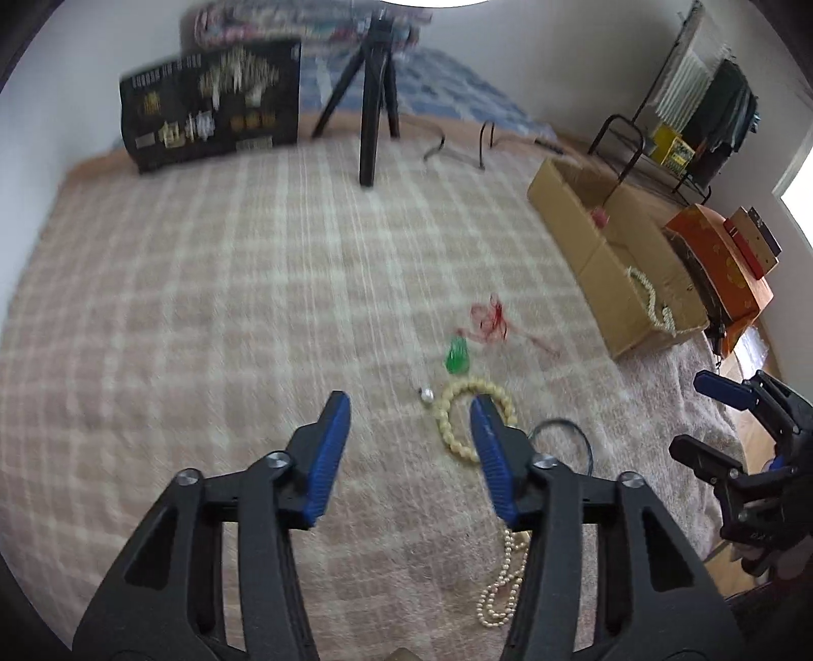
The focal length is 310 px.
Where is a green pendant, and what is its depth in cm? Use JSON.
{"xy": [458, 355], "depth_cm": 22.8}
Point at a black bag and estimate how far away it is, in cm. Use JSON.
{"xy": [214, 97], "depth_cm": 24.1}
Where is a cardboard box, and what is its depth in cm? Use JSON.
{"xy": [600, 265], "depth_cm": 26.6}
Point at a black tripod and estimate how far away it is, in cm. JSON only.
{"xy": [374, 97], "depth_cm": 26.9}
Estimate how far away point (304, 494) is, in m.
0.07
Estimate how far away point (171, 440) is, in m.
0.15
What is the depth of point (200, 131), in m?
0.26
